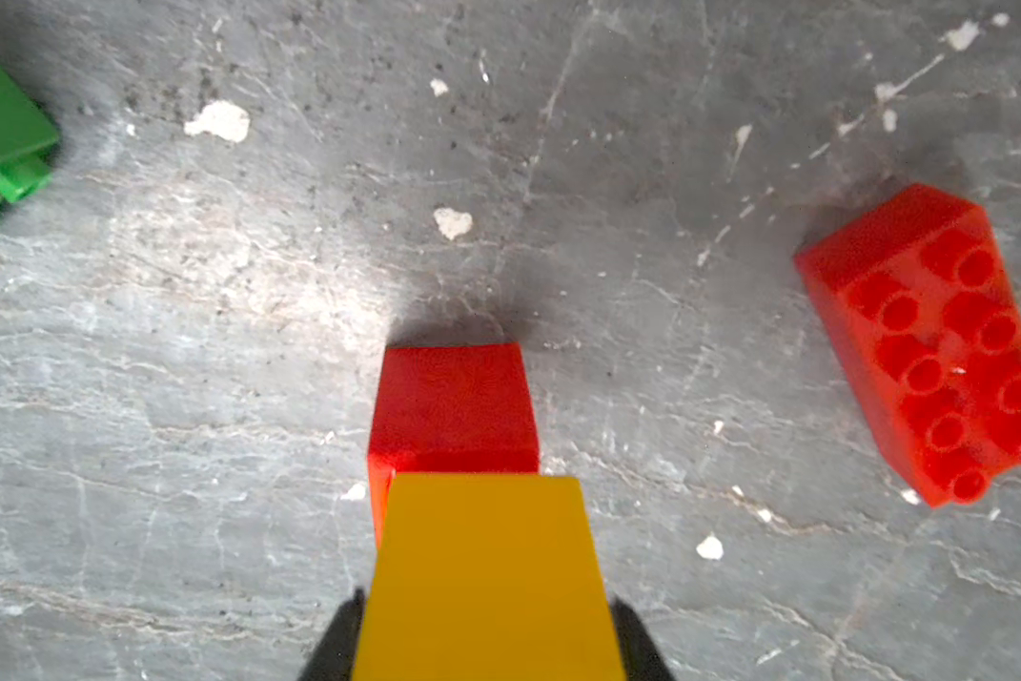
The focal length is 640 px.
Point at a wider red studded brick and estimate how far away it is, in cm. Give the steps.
Position in the image: (904, 278)
Opposite edges: (876, 208), (997, 474)
Size in pixels = √((997 - 876)² + (474 - 208)²) = 292 px
True size ≈ 6.6 cm
Depth = focal length · true size / size in pixels = 640 · 6.6 / 292 = 14.5 cm
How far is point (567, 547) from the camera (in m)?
0.09
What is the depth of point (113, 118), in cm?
13.0
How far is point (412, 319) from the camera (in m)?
0.15
